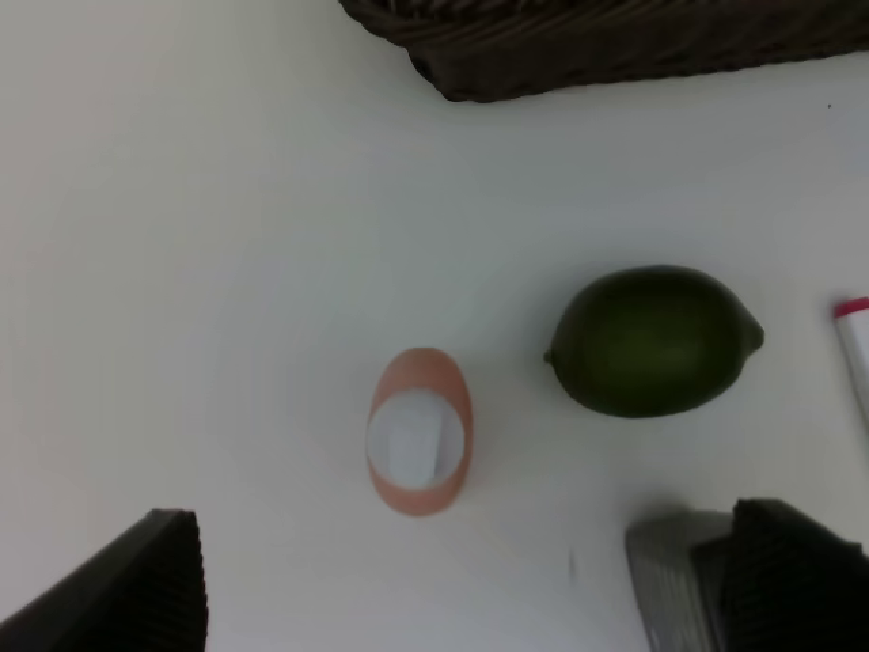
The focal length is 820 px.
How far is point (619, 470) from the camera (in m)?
0.334
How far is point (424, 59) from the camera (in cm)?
32.8
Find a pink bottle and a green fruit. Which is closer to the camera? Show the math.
Pink bottle: pixel (420, 448), depth ≈ 22.4 cm
Green fruit: pixel (653, 340), depth ≈ 29.3 cm
Depths: 22.4 < 29.3
Closer: pink bottle
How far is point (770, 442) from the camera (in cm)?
33.5
